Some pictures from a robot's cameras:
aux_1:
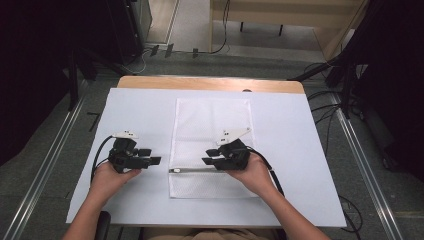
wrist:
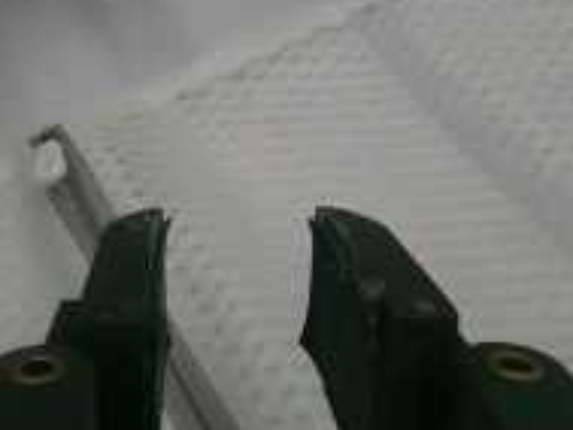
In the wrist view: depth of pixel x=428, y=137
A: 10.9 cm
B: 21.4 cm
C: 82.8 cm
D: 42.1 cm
B
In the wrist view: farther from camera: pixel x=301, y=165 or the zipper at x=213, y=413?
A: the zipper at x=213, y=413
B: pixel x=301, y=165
B
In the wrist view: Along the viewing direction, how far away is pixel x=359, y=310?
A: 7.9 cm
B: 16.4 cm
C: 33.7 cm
A
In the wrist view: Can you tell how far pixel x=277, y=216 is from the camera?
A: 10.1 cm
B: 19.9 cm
B
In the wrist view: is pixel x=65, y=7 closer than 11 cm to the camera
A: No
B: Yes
A
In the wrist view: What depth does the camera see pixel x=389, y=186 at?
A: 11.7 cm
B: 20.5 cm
B
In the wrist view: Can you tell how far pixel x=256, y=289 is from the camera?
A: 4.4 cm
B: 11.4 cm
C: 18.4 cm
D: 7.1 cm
C
